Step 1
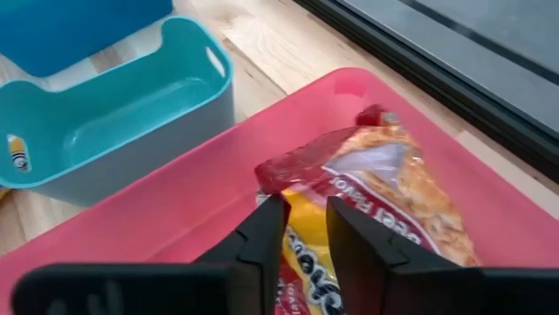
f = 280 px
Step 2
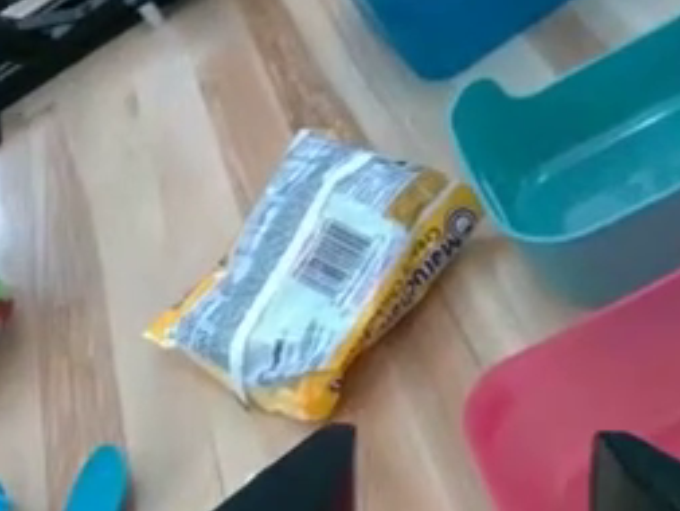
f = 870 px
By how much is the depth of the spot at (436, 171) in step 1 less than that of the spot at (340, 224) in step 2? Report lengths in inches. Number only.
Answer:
8.4
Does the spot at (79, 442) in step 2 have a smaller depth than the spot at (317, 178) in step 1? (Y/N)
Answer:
N
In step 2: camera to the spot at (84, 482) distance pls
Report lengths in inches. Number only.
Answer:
15.5
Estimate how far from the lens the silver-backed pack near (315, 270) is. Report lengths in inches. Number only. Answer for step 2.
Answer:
14.4
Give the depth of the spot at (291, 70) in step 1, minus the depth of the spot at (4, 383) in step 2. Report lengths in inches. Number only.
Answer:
-8.1
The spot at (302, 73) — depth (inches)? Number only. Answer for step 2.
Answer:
20.7
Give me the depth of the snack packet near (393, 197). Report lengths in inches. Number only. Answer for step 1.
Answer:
4.7
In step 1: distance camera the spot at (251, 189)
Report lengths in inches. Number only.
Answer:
8.4
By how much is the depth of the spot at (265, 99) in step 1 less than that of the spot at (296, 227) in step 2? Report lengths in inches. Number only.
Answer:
4.9
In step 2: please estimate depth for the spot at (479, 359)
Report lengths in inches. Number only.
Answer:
13.7
